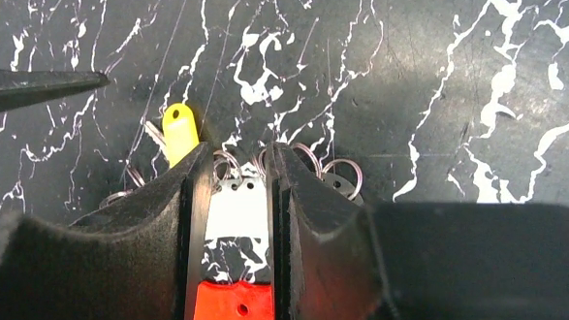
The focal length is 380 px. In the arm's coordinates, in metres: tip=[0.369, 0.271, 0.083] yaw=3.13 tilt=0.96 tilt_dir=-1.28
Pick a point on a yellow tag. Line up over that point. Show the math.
Yellow tag: pixel (177, 123)
Where the gripper would land: (288, 137)
Error right in the image ~ -0.064 m
Error up in the image ~ 0.007 m
Image right, in the arm's axes = (cos(yaw), sin(yaw)) = (cos(3.13), sin(3.13)) = (-1.000, 0.012)
Image up, in the arm's axes = (-sin(yaw), cos(yaw)) = (-0.012, -1.000)
Move = error right * image right + error up * image up = -0.064 * (-1.000, 0.012) + 0.007 * (-0.012, -1.000) = (0.064, -0.008) m
Goal = tip + move = (0.369, 0.271) + (0.064, -0.008) = (0.433, 0.263) m
Distance to move = sqrt(0.064**2 + (-0.008)**2) = 0.064 m
Lined up before moving (within 0.02 m)? 0.064 >= 0.02, so no
